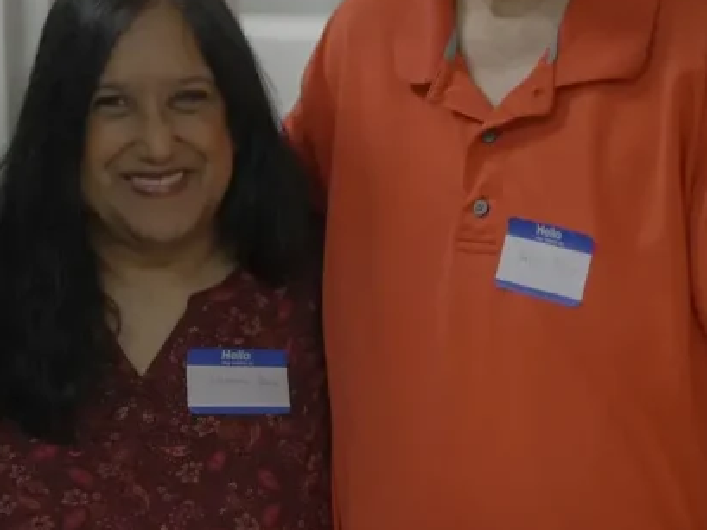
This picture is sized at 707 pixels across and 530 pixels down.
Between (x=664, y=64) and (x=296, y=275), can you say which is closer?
(x=664, y=64)

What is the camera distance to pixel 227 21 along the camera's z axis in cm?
175

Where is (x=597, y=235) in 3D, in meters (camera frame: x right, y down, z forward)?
(0.21, -0.03, 1.50)

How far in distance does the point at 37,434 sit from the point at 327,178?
42 centimetres

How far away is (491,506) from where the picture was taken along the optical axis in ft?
5.12

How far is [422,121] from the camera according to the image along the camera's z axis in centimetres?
165

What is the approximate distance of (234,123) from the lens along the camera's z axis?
69.3 inches

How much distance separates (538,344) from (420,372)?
13cm

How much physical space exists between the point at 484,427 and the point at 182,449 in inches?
12.3

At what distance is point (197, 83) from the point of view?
5.70 feet

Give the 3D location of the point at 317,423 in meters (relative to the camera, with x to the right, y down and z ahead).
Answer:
(-0.04, 0.16, 1.74)

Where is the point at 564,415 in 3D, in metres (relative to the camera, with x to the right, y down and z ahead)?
(0.18, 0.13, 1.52)

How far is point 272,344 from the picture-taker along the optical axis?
174cm

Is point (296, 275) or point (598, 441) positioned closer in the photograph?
point (598, 441)

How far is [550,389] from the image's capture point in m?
1.52

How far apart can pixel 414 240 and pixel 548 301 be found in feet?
0.53

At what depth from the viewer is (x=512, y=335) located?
1.53 metres

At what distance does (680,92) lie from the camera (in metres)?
1.47

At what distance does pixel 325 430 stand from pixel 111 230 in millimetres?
304

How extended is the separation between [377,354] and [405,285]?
0.24 ft
